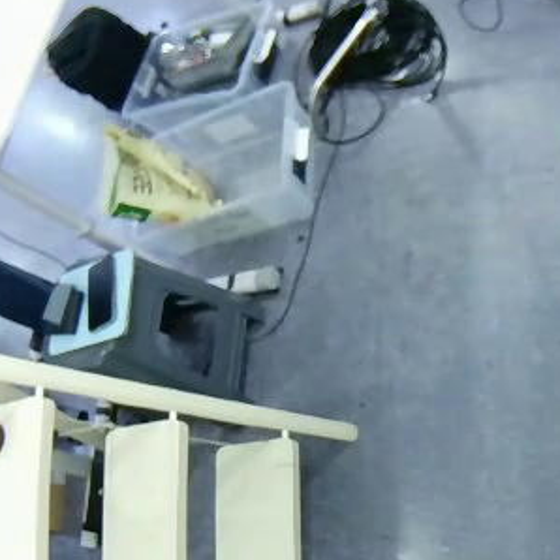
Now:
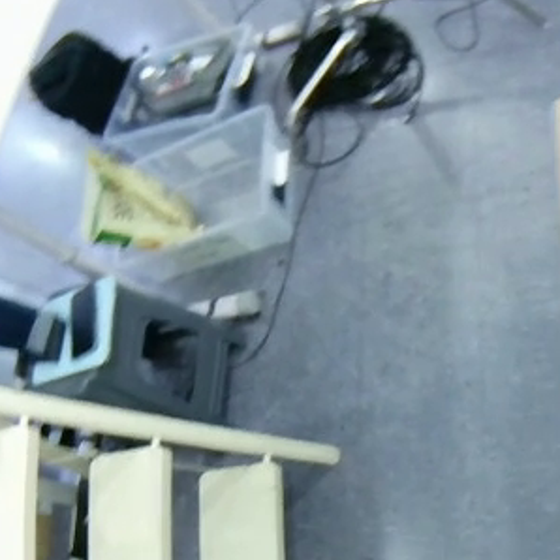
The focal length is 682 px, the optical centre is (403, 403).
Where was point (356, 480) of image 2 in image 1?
[373, 457]
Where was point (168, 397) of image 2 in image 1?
[185, 371]
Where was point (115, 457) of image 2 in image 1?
[131, 430]
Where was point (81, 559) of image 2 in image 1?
[95, 531]
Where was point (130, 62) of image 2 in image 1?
[149, 38]
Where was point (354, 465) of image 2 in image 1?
[372, 441]
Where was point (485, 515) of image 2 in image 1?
[502, 496]
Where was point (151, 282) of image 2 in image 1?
[169, 256]
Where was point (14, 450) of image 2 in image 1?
[28, 421]
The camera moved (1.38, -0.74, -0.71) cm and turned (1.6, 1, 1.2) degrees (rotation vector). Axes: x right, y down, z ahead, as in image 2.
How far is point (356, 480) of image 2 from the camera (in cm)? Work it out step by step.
Same point in image 1: (373, 457)
Lens distortion: small
With the camera's turn undone = (373, 457) rotated by (-1.6, -1, -1.2) degrees = (362, 477)
Parallax in x = 362 - 356 = 6 px, too small to triangulate
Depth ≈ 151.5 cm
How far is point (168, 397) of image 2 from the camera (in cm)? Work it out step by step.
Same point in image 1: (185, 371)
Lens distortion: too large to triangulate
Depth ≈ 150.2 cm
